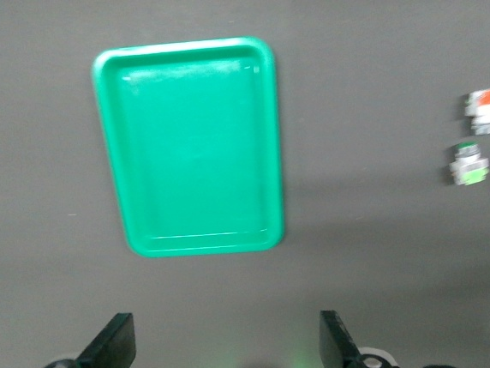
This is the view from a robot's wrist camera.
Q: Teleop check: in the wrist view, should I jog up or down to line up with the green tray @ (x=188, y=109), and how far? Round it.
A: Up by 19 centimetres
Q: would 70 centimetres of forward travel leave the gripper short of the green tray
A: No
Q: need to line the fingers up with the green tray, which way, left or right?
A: Left
